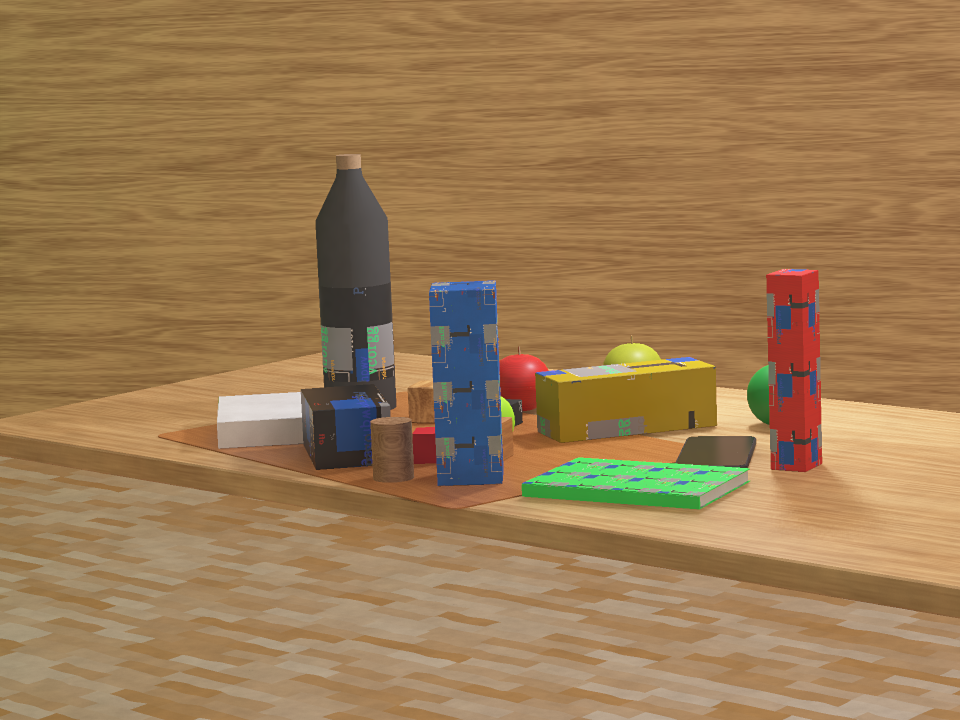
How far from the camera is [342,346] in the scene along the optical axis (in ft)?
10.139

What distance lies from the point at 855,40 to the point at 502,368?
9.815 feet

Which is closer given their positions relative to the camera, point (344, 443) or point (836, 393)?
point (344, 443)

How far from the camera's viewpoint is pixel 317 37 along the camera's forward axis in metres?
6.123

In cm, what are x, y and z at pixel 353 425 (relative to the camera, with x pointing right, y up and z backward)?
(-13.8, -7.1, -278.4)

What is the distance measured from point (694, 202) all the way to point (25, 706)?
90.27 inches

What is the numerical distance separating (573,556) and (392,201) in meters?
1.291

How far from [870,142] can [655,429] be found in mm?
3086

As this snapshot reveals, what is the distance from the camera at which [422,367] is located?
3.429 metres

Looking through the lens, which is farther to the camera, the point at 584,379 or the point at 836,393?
the point at 836,393

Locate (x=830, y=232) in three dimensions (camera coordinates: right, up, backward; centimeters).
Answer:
(81.1, 29.5, -591.8)

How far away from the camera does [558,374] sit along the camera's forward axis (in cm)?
291.2

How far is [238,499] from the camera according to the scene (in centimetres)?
586.6

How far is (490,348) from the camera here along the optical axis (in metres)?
2.651

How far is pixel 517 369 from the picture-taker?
304.4 centimetres

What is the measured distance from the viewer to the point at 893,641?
4.496 m

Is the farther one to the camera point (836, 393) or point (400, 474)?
point (836, 393)
